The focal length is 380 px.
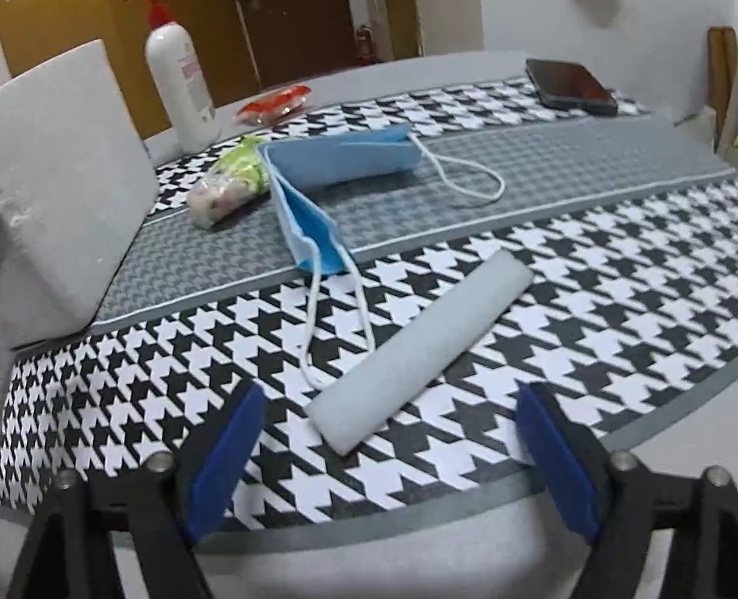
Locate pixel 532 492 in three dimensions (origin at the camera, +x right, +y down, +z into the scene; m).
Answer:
(0.052, 0.063, 0.101)

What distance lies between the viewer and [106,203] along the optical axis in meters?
0.218

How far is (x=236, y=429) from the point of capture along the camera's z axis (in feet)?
0.301

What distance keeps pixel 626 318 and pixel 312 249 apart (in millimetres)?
141

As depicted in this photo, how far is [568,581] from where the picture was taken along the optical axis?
0.077 m

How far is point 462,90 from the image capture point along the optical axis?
33.6 centimetres

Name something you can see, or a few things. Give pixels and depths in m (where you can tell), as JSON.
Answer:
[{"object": "foam box", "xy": [42, 198]}, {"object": "pale foam strip", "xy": [420, 351], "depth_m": 0.131}, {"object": "red packet", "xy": [274, 104], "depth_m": 0.337}, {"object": "wrapped snack", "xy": [231, 180], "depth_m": 0.220}, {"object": "black phone", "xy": [570, 86], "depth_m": 0.292}, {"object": "houndstooth cloth", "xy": [634, 259], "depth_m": 0.153}]

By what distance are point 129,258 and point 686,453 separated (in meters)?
0.341

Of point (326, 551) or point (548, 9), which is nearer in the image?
point (326, 551)

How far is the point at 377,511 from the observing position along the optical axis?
10.8 cm

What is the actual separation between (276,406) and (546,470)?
0.100 meters

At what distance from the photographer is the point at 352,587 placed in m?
0.091

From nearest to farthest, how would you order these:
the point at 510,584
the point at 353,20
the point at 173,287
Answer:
1. the point at 510,584
2. the point at 173,287
3. the point at 353,20

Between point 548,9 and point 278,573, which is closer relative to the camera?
point 278,573

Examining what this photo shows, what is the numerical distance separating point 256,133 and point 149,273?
198 mm

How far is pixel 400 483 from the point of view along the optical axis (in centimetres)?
11.3

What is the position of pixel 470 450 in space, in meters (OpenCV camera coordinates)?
(0.033, 0.051, 0.116)

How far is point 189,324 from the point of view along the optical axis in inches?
7.09
